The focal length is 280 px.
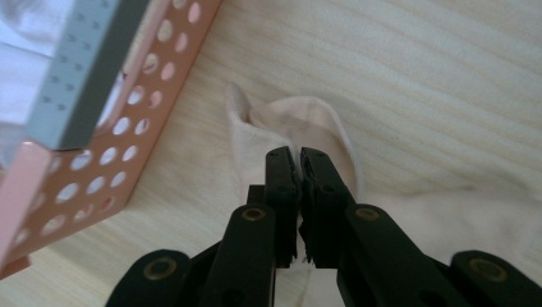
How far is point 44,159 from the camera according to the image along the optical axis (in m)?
0.077

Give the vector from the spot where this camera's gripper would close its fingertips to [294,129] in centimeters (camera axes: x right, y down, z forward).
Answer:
(0.3, -1.8, 2.7)

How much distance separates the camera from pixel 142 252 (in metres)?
0.166

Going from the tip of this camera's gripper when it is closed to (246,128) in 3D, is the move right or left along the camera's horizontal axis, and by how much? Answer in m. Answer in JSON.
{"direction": "left", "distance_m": 0.020}

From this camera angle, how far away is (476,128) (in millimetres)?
135

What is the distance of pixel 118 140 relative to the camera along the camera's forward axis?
0.124 meters

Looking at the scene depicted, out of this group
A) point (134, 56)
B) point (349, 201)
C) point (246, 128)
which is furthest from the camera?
point (246, 128)

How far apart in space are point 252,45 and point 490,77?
0.119 metres

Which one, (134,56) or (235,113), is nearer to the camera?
(134,56)

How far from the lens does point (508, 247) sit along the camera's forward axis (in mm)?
134

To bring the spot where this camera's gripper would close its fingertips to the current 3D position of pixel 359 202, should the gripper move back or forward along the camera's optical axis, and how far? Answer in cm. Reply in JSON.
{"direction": "forward", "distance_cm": 2.9}

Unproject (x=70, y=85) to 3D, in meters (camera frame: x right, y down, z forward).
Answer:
(-0.054, -0.018, 0.074)

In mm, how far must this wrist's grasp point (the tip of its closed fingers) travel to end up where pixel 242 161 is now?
35

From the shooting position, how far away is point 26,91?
0.152 m

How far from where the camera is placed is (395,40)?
0.454 feet

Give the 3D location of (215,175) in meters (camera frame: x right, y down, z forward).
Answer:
(-0.031, 0.013, 0.156)

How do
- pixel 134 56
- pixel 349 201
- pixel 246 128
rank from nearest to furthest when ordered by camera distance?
pixel 349 201 < pixel 134 56 < pixel 246 128

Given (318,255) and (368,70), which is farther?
(368,70)

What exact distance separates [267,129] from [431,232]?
0.096 metres

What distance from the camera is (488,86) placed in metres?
0.133

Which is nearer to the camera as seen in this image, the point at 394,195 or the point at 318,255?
the point at 318,255

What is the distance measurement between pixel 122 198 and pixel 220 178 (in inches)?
2.23

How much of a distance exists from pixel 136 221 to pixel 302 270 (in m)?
0.101

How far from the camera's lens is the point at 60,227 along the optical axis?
0.117 meters

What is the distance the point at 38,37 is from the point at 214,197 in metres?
0.124

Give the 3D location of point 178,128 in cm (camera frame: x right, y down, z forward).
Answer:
(-5.3, -1.4, 15.8)

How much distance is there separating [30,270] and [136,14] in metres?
0.194
